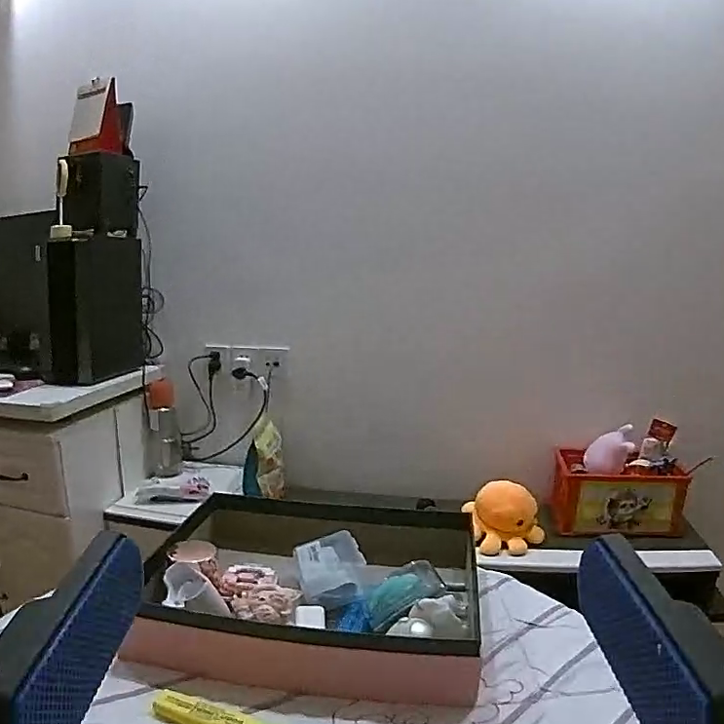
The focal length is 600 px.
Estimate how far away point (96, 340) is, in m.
1.405
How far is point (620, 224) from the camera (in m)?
1.423
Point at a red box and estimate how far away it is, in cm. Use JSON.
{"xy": [630, 501], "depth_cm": 131.8}
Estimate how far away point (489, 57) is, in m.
1.403
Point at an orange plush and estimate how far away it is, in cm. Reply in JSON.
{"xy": [501, 510], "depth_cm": 129.2}
